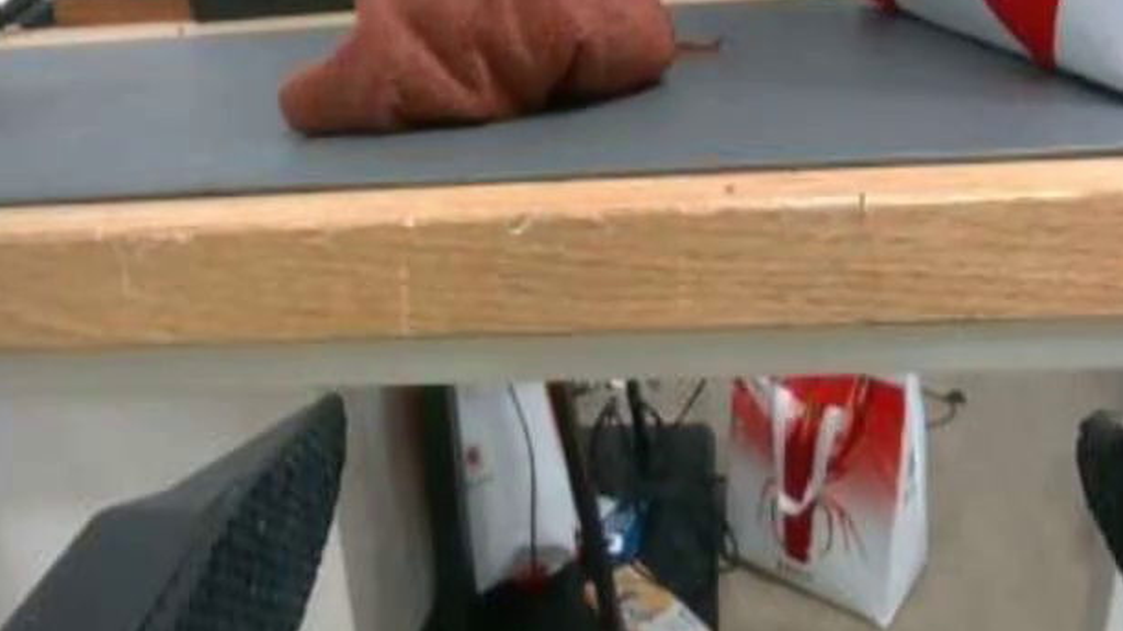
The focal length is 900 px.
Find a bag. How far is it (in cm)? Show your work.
Position in the image: (824, 446)
Edges: (726, 501), (925, 501)
Apparent size = 925 - 726 = 199 px
Physical size: about 32.4 cm
Distance from the camera = focal length * physical size / apparent size = 900 * 32.4 / 199 = 146.5 cm
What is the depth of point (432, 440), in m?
1.169
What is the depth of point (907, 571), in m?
1.414
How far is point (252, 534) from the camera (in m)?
0.092
